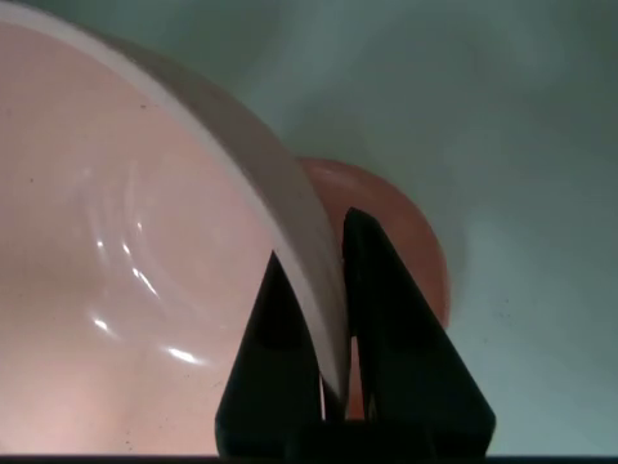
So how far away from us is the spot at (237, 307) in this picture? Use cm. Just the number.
15.8
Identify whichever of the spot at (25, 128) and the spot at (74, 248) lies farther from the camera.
spot at (74, 248)
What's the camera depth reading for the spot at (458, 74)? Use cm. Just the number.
24.4
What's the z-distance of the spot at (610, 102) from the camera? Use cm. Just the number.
21.7
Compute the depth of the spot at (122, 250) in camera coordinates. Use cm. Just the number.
16.2
